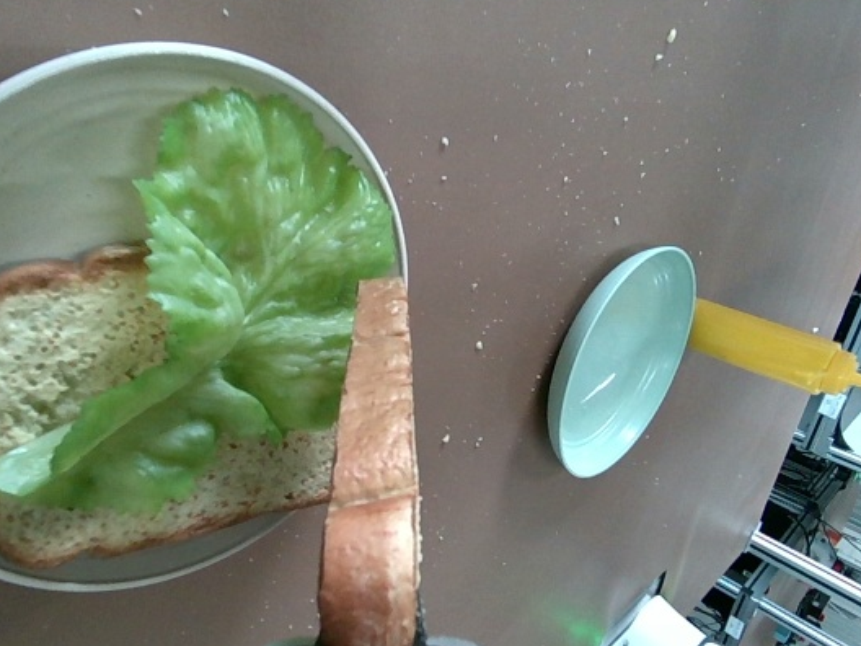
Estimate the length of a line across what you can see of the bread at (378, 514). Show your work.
True size ≈ 1.9 cm
Edges: (329, 513), (418, 515)
Size in the image = sqrt((418 - 329)^2 + (515 - 513)^2) = 89 px
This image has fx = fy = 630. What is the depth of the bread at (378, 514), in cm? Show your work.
Depth = focal length * true size / size in the image = 630 * 1.9 / 89 = 13.4 cm
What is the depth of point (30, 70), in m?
0.174
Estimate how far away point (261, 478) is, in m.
0.266
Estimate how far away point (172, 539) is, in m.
0.246
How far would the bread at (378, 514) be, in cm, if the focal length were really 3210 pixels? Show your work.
Depth = focal length * true size / size in the image = 3210 * 1.9 / 89 = 68.5 cm
